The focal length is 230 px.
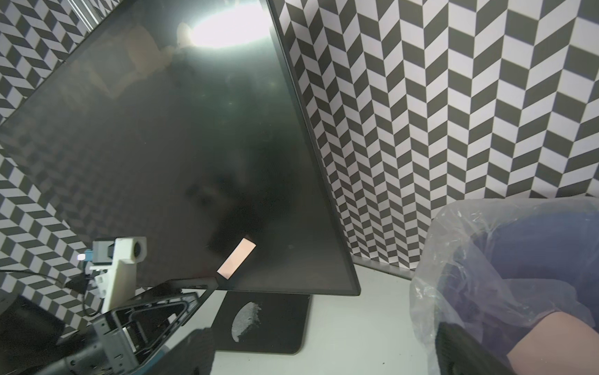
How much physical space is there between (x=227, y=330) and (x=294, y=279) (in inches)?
13.57

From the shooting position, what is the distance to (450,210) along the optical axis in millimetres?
251

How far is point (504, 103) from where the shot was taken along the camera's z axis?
26.9 cm

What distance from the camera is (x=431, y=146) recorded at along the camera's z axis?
1.126 feet

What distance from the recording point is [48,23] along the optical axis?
541 millimetres

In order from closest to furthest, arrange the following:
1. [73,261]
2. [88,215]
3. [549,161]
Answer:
1. [549,161]
2. [88,215]
3. [73,261]

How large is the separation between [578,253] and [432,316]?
0.171 metres

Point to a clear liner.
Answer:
(498, 254)

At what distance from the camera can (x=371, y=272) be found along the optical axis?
535 millimetres

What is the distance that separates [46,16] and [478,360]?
0.851 m

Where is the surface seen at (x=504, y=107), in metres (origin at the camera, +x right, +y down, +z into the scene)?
(0.242, -0.087, 0.272)

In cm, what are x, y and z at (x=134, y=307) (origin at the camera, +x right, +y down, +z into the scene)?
(-17.7, 12.1, 24.8)

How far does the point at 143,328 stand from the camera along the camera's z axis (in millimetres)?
249

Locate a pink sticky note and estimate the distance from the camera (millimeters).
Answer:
(237, 257), 329 millimeters

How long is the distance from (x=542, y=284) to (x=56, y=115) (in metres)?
0.612

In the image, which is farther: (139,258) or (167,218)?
(167,218)

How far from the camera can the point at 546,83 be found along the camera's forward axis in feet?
0.790

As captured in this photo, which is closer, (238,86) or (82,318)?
(238,86)

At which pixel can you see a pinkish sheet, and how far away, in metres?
(563, 340), 0.190 metres

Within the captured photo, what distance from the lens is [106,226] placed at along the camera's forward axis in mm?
434
